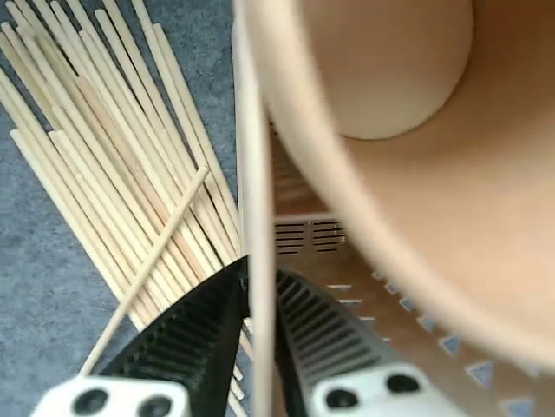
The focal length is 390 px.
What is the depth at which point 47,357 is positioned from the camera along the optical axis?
249 millimetres

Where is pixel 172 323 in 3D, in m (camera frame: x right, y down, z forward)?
(-0.026, 0.028, 0.097)

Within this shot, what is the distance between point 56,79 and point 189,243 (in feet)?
0.373

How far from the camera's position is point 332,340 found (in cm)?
9.1

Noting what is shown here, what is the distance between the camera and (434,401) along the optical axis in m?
0.071

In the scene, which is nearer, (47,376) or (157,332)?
(157,332)

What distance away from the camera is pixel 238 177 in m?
0.229

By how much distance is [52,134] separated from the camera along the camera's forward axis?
0.713ft

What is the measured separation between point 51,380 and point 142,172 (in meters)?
0.152

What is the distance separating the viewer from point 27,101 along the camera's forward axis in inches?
8.51

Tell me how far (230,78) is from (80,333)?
18.0 cm

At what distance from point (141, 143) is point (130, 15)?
0.067 m

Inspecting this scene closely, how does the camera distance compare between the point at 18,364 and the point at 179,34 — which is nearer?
the point at 179,34

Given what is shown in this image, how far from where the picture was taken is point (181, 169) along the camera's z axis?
223mm

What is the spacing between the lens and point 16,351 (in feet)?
0.811

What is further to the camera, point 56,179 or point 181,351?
point 56,179

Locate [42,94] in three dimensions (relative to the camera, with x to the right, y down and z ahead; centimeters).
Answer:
(-12.8, -6.2, 21.4)

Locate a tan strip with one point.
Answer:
(250, 130)
